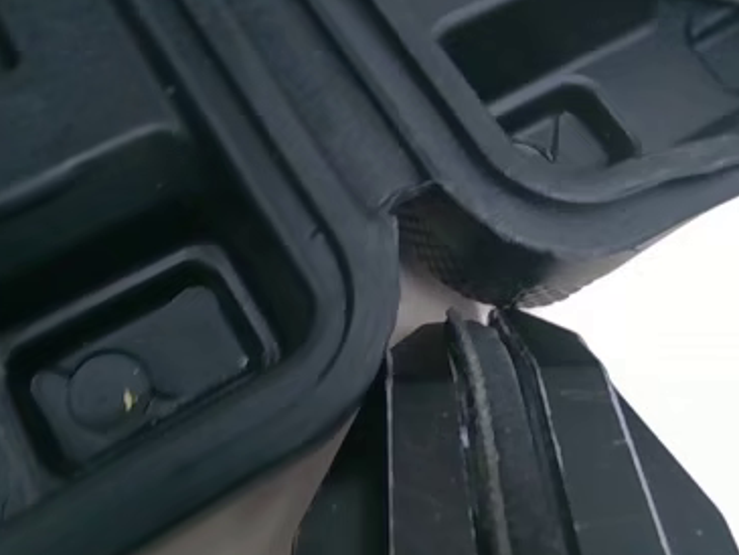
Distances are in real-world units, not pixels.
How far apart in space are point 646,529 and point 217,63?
6.3 centimetres

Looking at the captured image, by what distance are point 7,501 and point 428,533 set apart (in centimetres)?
4.6

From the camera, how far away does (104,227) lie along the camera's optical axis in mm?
91

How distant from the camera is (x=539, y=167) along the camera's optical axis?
3.24 inches

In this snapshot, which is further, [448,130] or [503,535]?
[448,130]

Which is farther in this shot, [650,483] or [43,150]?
[43,150]

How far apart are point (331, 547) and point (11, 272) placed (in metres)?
0.050

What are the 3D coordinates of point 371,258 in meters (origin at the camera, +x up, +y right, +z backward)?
(0.002, 0.000, -0.078)

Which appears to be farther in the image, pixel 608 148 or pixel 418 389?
pixel 608 148

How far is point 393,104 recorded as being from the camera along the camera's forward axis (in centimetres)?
8.5

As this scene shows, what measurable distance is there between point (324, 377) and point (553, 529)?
24 millimetres

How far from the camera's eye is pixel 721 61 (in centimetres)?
11.3

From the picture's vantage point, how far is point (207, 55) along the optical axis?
0.088 m

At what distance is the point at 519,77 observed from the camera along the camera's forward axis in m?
0.104

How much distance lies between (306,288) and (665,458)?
3.6 cm

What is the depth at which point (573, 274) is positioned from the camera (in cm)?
8.9

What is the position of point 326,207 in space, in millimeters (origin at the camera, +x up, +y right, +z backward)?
(7, -4, -79)

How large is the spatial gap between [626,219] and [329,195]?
0.032m

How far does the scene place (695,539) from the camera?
0.195ft

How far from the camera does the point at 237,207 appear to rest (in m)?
0.083

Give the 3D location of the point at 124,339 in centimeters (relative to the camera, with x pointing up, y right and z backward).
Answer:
(-0.7, -2.7, -8.9)
